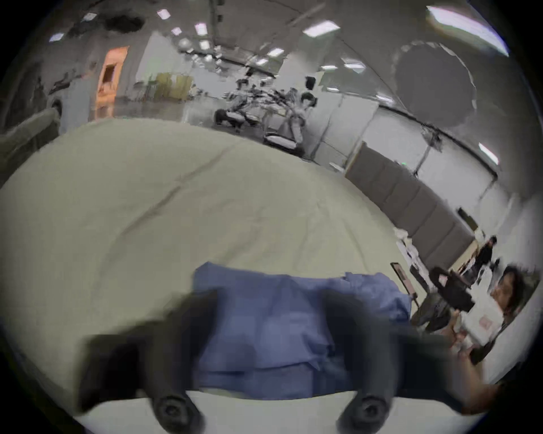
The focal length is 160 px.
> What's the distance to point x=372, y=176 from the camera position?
Approx. 1064 mm
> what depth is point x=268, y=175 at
Approx. 581 mm
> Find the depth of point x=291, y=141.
Approx. 2471 mm
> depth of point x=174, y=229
Approx. 233 mm
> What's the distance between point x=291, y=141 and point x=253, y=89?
Approx. 1897 mm
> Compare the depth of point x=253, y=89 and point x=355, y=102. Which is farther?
Point x=253, y=89
